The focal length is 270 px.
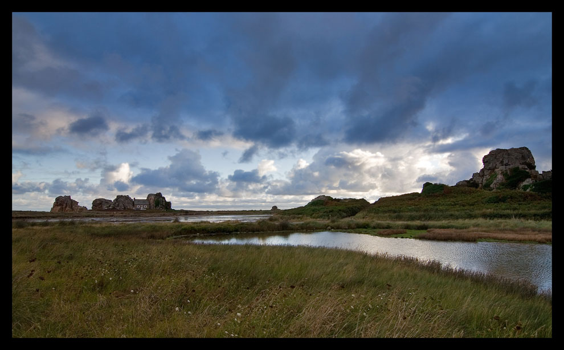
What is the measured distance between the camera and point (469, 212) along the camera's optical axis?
51438mm

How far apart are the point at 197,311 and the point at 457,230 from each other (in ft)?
128

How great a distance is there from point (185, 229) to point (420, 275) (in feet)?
111

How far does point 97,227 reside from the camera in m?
35.8

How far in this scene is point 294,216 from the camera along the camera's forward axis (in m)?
72.1

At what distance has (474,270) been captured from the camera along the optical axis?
15977mm

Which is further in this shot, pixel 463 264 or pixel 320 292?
pixel 463 264

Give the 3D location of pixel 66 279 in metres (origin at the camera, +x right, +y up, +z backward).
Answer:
(-6.36, -3.08, -8.03)

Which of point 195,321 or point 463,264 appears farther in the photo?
point 463,264

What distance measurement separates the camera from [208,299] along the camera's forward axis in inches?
289

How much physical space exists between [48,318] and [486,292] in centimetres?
1284

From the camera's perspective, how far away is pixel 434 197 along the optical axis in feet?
239

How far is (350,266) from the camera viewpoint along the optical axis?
39.6 feet

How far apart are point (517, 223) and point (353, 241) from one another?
25359mm

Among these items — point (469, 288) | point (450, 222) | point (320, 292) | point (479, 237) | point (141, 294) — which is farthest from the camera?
point (450, 222)

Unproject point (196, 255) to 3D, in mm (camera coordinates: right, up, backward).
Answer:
(-4011, -3796, -12820)

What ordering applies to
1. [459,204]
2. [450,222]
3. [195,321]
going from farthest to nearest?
1. [459,204]
2. [450,222]
3. [195,321]

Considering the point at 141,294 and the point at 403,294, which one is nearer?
the point at 141,294

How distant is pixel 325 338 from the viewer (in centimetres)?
138

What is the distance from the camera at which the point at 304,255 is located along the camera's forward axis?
49.5 ft

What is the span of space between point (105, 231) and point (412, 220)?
5036 cm

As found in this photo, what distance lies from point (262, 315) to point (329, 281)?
4641mm

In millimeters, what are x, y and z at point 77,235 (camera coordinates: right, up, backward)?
(-14516, -4300, -19297)
